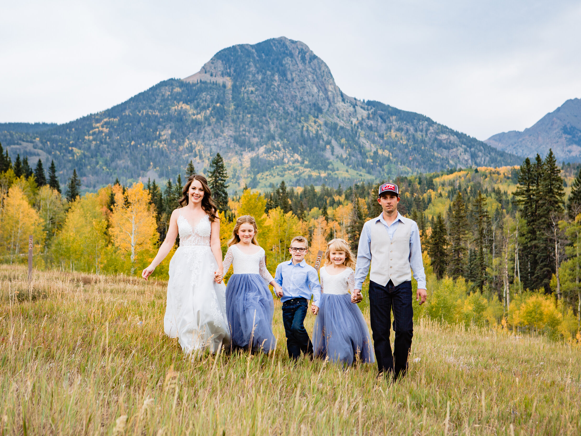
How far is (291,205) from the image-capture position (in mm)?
76714

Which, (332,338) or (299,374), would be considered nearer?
(299,374)

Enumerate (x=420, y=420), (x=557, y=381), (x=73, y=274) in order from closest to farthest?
(x=420, y=420) < (x=557, y=381) < (x=73, y=274)

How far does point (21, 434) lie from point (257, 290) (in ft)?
10.3

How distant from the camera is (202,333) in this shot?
4.13 meters

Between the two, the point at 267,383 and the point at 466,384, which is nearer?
the point at 267,383

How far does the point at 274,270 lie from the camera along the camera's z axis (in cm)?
1978

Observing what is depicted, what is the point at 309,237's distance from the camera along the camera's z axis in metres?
78.4

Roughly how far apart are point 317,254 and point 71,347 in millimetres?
3691

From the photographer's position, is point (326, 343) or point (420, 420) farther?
point (326, 343)

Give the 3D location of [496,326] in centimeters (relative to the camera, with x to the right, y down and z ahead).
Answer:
(1398, 739, 2308)

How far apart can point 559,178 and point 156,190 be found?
198 feet

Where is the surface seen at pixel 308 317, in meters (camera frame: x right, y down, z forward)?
(0.53, 2.96, 10.32)

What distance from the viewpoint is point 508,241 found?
43.6 m

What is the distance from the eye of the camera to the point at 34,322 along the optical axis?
4850 millimetres

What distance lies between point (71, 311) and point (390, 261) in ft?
16.5

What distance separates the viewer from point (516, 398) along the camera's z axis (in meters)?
3.40

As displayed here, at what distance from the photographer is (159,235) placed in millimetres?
33144

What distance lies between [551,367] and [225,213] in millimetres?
26950

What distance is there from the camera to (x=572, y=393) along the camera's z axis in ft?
13.5

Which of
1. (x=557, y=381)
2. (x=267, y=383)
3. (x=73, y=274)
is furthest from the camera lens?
(x=73, y=274)

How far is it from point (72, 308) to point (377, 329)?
5180 millimetres

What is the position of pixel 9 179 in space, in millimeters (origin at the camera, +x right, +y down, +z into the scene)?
(-39310, -5383, 49504)
